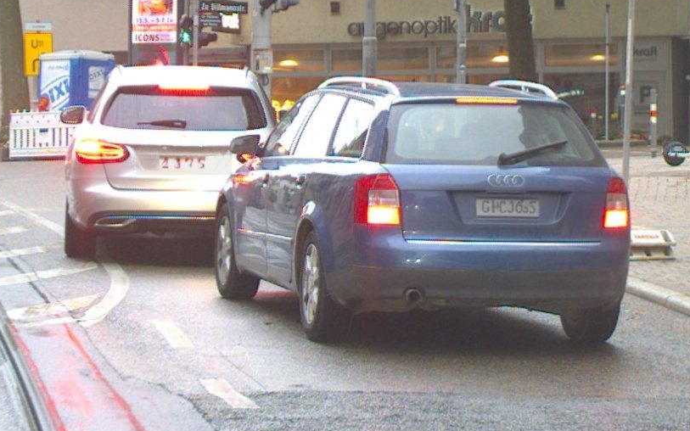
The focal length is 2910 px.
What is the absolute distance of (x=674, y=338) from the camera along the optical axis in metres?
17.0

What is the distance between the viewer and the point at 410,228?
49.7 feet

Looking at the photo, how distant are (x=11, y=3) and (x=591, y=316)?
60278mm

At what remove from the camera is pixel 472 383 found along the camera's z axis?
1445 centimetres

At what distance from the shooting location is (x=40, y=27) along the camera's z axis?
208 ft

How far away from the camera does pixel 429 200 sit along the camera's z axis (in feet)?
50.1

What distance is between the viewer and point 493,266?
50.0 ft

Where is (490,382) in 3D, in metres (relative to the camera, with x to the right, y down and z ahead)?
(0.73, 0.83, 14.68)

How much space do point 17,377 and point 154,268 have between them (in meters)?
7.24

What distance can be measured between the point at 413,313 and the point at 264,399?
214 cm

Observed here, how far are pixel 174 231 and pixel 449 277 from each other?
6.49 metres

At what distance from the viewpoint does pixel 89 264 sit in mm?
21258

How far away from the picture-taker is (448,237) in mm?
15273

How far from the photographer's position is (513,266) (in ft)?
50.1

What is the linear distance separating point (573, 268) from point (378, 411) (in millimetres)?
2758

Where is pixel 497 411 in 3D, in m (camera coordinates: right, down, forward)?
(0.69, 0.87, 13.10)

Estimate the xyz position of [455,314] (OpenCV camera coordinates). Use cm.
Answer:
(61, 55, 1616)
